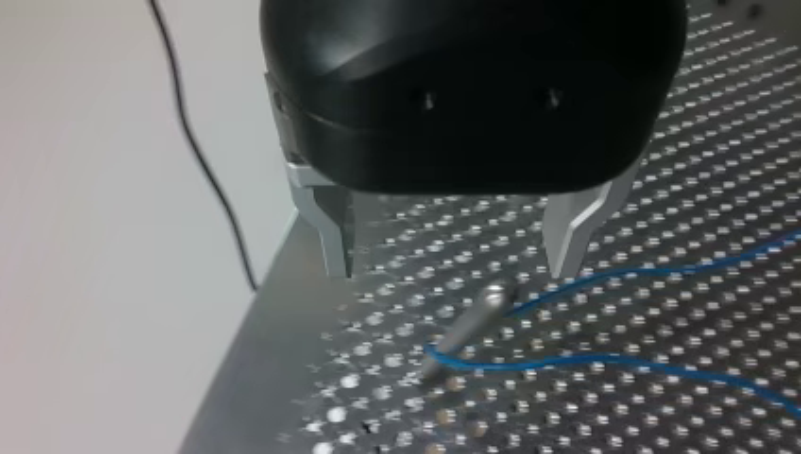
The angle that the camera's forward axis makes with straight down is 25 degrees.
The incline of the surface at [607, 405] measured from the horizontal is 0 degrees.
